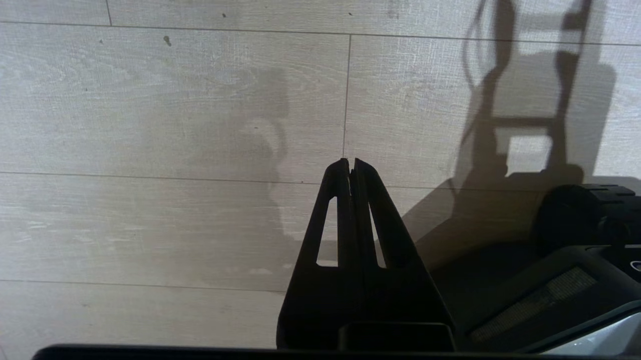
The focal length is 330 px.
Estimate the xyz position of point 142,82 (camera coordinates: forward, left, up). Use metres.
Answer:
(0.414, 0.230, 0.128)

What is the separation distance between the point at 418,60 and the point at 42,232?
61.1cm

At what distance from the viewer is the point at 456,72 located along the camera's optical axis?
403 millimetres

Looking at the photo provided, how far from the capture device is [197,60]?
40.3 centimetres

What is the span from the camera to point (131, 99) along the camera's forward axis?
42.3 centimetres

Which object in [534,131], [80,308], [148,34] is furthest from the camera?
[80,308]

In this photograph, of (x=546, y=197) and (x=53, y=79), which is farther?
(x=546, y=197)

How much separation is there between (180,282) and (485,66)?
55.1 centimetres

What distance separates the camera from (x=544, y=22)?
0.38 meters

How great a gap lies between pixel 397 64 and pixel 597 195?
28.0 centimetres

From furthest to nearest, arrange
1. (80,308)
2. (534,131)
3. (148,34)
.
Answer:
(80,308) → (534,131) → (148,34)

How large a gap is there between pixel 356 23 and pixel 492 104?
20.1 cm

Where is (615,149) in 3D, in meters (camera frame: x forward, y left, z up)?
(0.437, -0.393, 0.045)

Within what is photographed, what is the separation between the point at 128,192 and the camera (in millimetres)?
475

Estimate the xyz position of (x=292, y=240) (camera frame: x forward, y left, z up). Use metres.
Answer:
(0.501, 0.046, -0.089)

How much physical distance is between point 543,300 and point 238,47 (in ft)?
1.36

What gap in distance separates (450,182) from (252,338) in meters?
0.43

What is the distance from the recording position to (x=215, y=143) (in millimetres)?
443

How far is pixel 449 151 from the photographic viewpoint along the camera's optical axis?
1.451 ft

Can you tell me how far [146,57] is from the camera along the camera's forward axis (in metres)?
0.40

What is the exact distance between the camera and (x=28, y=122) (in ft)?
1.44

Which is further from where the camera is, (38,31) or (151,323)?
(151,323)

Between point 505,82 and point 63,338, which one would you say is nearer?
point 505,82
